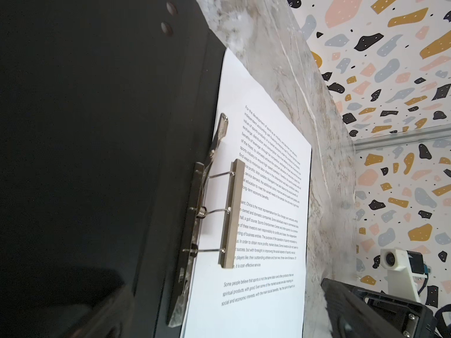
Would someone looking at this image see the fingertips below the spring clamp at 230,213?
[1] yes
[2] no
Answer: 1
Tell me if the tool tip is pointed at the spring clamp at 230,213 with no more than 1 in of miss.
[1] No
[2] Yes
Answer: 2
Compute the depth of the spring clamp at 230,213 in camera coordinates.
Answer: 5 in
